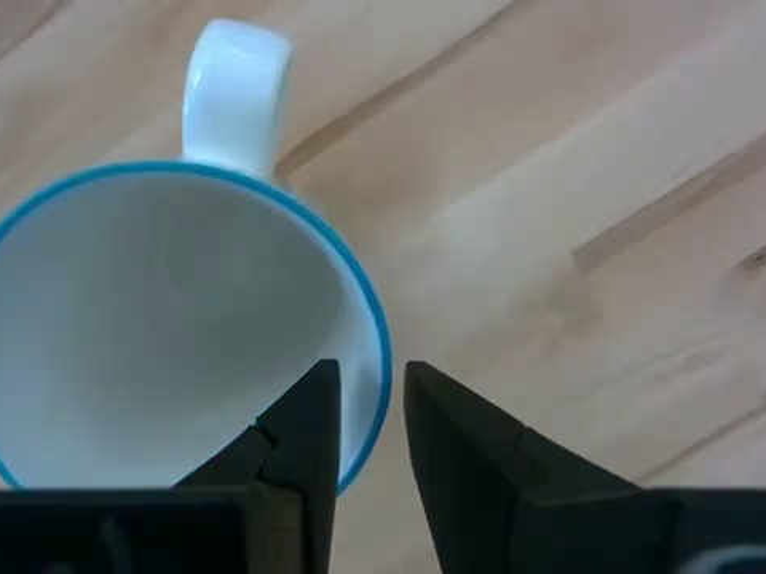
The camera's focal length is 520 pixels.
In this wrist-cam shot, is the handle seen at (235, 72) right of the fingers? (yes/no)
No
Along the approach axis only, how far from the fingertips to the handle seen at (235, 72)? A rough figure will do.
1 cm
